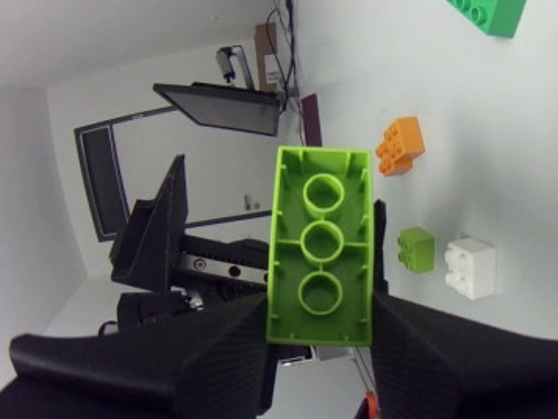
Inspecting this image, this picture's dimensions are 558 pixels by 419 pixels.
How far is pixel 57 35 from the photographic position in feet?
4.24

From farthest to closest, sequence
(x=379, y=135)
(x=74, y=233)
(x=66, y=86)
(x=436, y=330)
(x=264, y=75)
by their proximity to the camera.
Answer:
(x=74, y=233) → (x=66, y=86) → (x=264, y=75) → (x=379, y=135) → (x=436, y=330)

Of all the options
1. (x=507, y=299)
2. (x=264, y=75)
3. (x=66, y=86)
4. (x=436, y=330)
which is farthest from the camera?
(x=66, y=86)

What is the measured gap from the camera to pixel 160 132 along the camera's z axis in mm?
2645

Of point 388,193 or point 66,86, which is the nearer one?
point 388,193

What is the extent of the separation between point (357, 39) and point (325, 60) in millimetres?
190

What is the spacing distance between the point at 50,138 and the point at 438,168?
315.5cm

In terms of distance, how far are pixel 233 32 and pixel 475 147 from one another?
2351 millimetres

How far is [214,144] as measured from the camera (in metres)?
2.70

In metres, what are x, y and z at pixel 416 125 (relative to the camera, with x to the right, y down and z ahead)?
(0.112, -0.070, 0.273)

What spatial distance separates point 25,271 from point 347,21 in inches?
100.03

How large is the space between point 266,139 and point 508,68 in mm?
2615

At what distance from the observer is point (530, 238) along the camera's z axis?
0.15m

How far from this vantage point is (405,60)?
0.890ft

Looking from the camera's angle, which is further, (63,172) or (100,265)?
(100,265)

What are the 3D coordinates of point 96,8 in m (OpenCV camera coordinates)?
(-0.783, -0.811, 1.157)

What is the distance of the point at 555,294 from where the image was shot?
0.444ft

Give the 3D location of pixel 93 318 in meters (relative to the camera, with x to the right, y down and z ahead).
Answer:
(-1.392, 0.787, 2.287)

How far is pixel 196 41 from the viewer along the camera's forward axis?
7.406 feet

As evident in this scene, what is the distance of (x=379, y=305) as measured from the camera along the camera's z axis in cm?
9.2

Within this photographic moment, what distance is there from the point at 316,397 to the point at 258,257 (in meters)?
1.35

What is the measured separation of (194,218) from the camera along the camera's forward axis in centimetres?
283.4

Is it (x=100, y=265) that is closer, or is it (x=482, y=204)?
(x=482, y=204)
